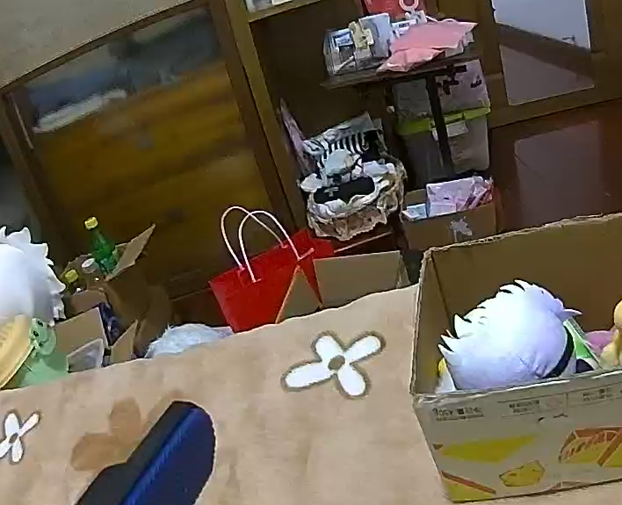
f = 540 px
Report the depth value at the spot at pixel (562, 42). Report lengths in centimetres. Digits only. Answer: 189.2
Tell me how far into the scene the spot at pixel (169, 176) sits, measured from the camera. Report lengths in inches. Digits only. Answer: 58.7
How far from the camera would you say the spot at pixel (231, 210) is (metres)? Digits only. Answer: 1.514
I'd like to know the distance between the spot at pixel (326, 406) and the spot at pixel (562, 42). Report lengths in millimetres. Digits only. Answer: 2003
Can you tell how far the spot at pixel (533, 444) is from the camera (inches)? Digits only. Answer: 10.6
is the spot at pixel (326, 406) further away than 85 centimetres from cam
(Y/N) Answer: N.
